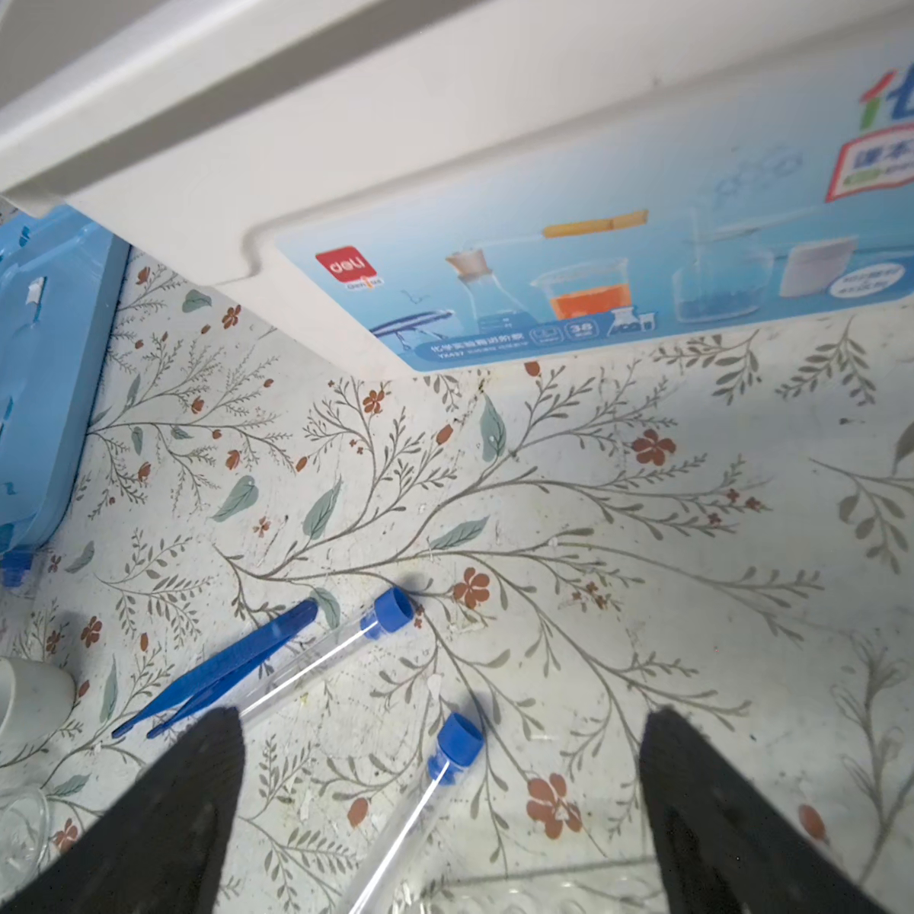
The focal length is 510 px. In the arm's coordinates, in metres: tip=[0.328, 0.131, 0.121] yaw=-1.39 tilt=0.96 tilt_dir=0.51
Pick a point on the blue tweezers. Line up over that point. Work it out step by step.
Blue tweezers: pixel (197, 690)
Spot straight below the gripper: (561, 713)
Error right in the picture ≈ -0.163 m
Error up in the picture ≈ 0.007 m
Picture right, in the arm's axes = (cos(yaw), sin(yaw)) = (cos(-1.39), sin(-1.39)) = (0.180, -0.984)
Picture up, in the arm's axes = (-sin(yaw), cos(yaw)) = (0.984, 0.180)
Move = error right * picture right + error up * picture up = -0.163 * (0.180, -0.984) + 0.007 * (0.984, 0.180) = (-0.022, 0.162) m
Goal = tip + move = (0.328, 0.131) + (-0.022, 0.162) = (0.306, 0.293) m
Length of the move = sqrt((-0.022)^2 + 0.162^2) = 0.163 m
Lined up to begin with (within 0.02 m)? 0.163 >= 0.02, so no
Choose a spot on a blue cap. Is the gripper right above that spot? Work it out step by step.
Blue cap: pixel (461, 740)
Spot straight below the gripper: (561, 713)
Error right in the picture ≈ -0.034 m
Error up in the picture ≈ -0.008 m
Picture right, in the arm's axes = (cos(yaw), sin(yaw)) = (cos(-1.39), sin(-1.39)) = (0.180, -0.984)
Picture up, in the arm's axes = (-sin(yaw), cos(yaw)) = (0.984, 0.180)
Move = error right * picture right + error up * picture up = -0.034 * (0.180, -0.984) + (-0.008) * (0.984, 0.180) = (-0.014, 0.032) m
Goal = tip + move = (0.328, 0.131) + (-0.014, 0.032) = (0.314, 0.163) m
Length of the move = sqrt((-0.014)^2 + 0.032^2) = 0.035 m
Lined up (within 0.02 m)? 0.035 >= 0.02, so no
